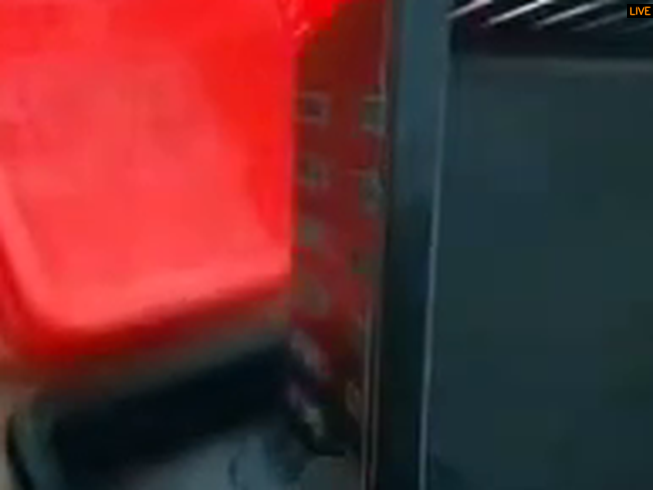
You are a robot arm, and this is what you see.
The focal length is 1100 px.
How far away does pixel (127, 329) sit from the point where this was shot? 21.3 cm.
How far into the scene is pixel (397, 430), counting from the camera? 9.0 cm.
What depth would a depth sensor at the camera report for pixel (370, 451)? 9.1 cm.
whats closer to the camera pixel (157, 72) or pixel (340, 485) Pixel (340, 485).
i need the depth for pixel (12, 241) 20.5 cm.
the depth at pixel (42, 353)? 20.7 cm.
